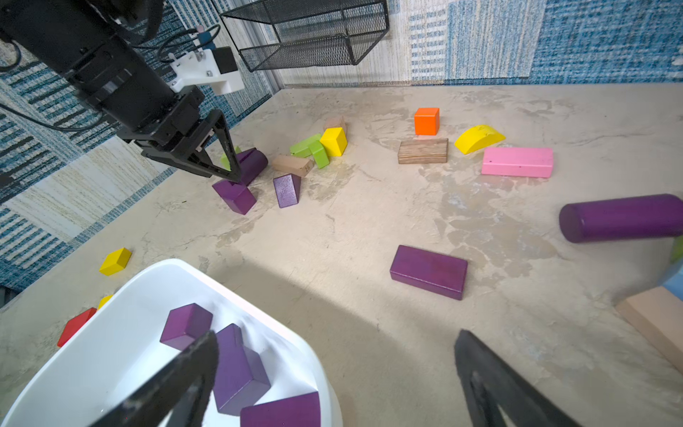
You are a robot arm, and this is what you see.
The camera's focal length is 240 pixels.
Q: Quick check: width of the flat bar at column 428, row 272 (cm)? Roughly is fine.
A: 3 cm
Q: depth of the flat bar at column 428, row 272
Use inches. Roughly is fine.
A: 8 in
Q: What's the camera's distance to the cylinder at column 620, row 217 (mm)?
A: 175 mm
